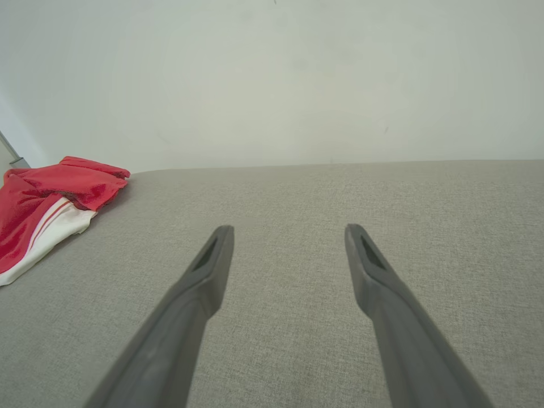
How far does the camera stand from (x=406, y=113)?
488 mm

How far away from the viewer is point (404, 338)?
64 mm

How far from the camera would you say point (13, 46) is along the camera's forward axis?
31.46 inches

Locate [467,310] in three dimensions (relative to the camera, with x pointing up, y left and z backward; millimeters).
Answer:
(-77, -139, -184)

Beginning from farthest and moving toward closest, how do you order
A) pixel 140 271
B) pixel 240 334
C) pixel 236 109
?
pixel 236 109 > pixel 140 271 > pixel 240 334

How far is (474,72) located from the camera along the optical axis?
41.1 cm

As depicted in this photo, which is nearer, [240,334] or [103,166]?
[240,334]

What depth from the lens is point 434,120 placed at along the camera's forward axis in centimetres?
47.3

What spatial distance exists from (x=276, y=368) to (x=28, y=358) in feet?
0.821

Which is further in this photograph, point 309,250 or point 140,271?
point 140,271

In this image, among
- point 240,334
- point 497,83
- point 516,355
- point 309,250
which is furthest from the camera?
point 497,83

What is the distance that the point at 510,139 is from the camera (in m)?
0.437

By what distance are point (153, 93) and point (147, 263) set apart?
51.7 centimetres

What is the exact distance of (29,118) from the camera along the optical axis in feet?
3.092

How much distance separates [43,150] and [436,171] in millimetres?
1213

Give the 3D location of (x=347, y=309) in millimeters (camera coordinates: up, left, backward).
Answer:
(-82, -59, -211)

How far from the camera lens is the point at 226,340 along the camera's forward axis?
221mm

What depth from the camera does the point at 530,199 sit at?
255 millimetres

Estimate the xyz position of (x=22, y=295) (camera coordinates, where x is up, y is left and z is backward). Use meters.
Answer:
(-0.111, 0.302, -0.351)

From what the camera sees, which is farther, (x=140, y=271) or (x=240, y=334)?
(x=140, y=271)

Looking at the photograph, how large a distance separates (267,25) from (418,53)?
271 millimetres

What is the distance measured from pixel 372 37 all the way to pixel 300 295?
43.8 centimetres

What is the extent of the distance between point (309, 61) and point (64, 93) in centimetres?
72.5
